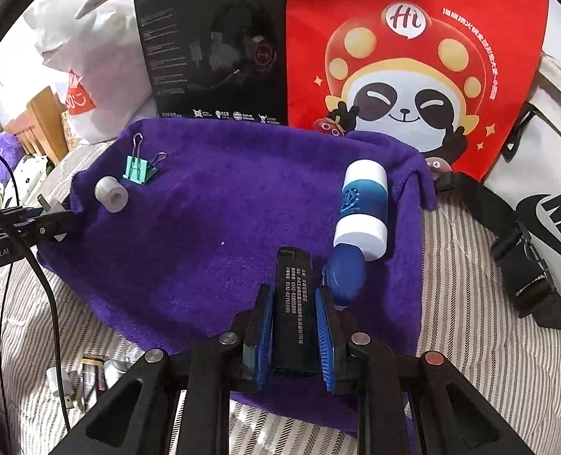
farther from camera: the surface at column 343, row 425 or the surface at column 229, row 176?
The surface at column 229, row 176.
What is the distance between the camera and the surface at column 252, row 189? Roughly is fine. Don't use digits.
Twenty-one centimetres.
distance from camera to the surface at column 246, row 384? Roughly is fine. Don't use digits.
Seven centimetres.
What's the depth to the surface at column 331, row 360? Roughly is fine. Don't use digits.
Seven centimetres.
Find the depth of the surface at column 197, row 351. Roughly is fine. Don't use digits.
Seven centimetres.
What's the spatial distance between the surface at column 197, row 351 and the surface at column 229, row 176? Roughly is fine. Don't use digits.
Eighteen centimetres.
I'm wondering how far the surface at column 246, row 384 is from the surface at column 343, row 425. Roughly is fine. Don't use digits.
Eight centimetres.
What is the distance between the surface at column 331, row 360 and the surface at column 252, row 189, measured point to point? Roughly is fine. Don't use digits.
Seventeen centimetres.
